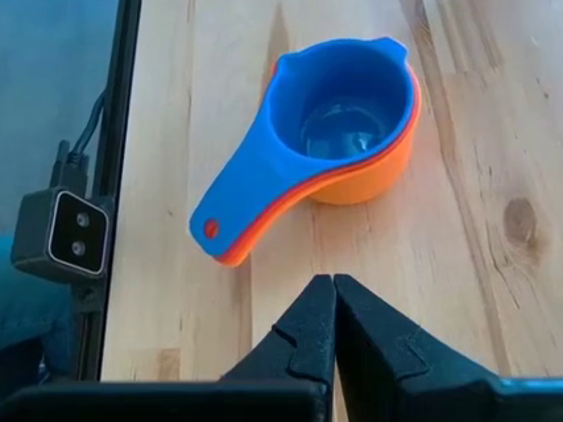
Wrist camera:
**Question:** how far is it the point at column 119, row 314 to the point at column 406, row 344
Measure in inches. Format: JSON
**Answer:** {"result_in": 9.4}

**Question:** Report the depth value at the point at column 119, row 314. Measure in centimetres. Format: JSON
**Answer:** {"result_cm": 27.0}

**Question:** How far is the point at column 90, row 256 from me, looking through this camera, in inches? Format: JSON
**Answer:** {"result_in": 10.4}

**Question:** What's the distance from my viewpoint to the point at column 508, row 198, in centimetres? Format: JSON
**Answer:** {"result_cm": 23.9}

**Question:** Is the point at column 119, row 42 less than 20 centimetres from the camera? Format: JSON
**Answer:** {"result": false}

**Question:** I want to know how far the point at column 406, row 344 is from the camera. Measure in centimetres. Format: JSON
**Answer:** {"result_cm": 6.8}

